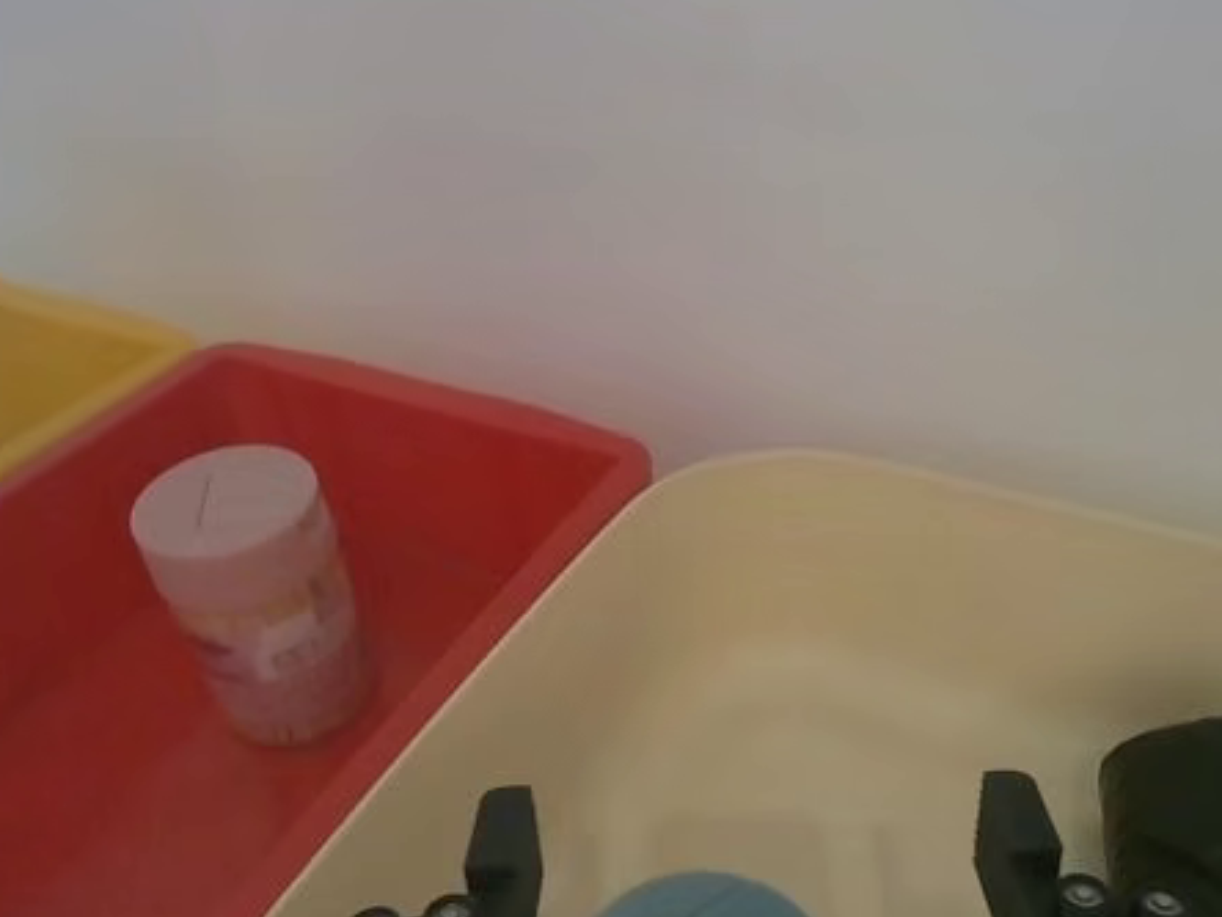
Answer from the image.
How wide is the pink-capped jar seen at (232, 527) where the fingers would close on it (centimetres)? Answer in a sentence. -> Edge to edge, the pink-capped jar seen at (232, 527) spans 4.4 cm.
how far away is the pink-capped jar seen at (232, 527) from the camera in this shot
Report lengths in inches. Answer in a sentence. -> The camera sees the pink-capped jar seen at (232, 527) at a depth of 10.8 in.
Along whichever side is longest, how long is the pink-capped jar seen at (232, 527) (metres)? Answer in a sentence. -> The true length of the pink-capped jar seen at (232, 527), not its pixel size, is 0.085 m.
